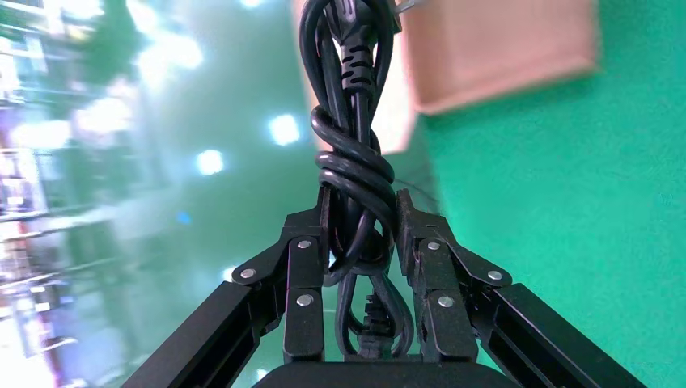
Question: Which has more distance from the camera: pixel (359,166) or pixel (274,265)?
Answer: pixel (359,166)

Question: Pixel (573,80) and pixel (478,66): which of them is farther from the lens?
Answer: pixel (478,66)

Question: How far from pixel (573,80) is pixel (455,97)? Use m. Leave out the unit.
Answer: 0.124

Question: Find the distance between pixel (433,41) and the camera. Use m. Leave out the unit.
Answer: 0.437

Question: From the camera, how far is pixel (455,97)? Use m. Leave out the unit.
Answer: 0.432

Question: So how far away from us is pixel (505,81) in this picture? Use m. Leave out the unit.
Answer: 0.395

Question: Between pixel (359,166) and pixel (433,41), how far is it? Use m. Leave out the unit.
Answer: 0.357

